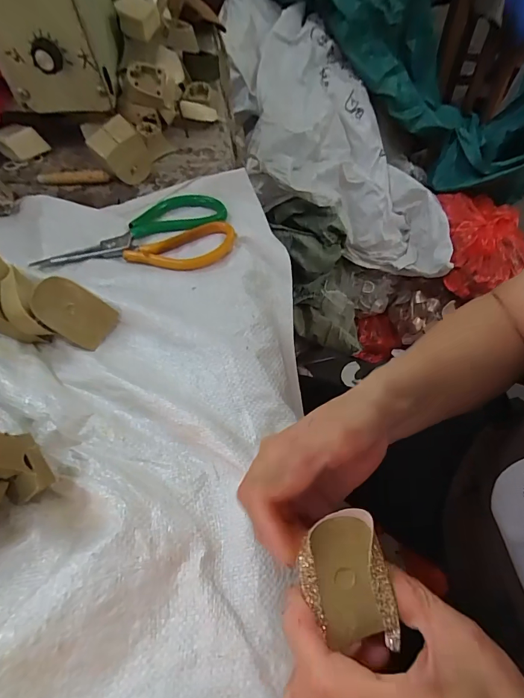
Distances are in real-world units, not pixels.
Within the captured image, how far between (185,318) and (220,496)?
0.161 metres

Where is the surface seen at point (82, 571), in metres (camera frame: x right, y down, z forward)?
(-0.105, 0.134, 0.215)

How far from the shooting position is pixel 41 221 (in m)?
0.442

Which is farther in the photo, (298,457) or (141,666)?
(141,666)

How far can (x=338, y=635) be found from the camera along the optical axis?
0.489 ft

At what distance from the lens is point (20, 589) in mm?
225

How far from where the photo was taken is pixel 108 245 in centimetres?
42.0

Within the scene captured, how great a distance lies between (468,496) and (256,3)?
4.050ft

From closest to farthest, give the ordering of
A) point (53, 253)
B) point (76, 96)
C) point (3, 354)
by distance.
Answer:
point (3, 354)
point (53, 253)
point (76, 96)

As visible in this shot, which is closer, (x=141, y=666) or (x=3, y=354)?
(x=141, y=666)

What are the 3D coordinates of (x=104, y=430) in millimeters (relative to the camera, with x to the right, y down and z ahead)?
(-116, 66, 293)

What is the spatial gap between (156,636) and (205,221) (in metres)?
0.374

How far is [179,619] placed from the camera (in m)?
0.209

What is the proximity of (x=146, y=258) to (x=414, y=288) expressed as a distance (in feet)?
2.878

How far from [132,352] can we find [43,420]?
8.7cm

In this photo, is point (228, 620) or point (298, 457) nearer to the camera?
point (298, 457)

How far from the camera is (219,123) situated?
574 mm

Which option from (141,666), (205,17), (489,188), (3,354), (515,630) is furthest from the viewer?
(489,188)

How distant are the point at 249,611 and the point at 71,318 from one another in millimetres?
263

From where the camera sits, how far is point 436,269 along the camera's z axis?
0.958 m

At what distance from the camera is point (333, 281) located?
1.052 m

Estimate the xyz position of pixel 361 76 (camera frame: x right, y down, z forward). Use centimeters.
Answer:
(28.0, -70.3, 113.5)

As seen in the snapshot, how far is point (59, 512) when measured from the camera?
0.849 ft
